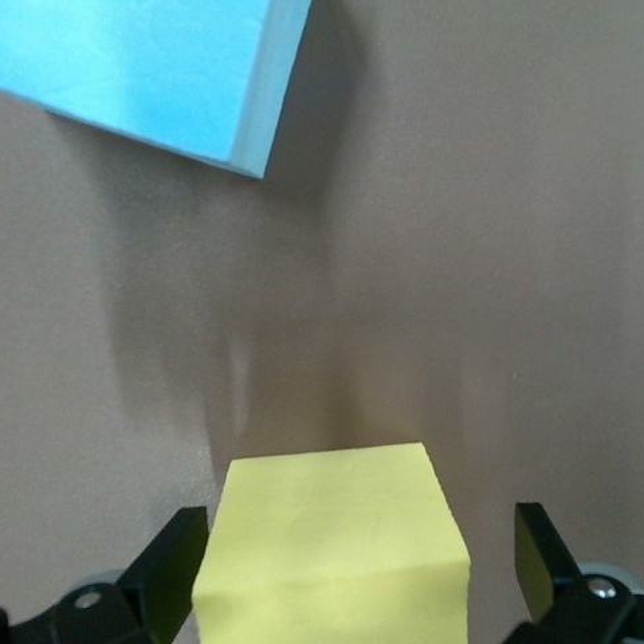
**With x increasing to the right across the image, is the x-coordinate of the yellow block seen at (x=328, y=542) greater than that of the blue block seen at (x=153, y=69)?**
yes

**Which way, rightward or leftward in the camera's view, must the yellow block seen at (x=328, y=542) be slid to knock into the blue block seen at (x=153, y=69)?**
leftward

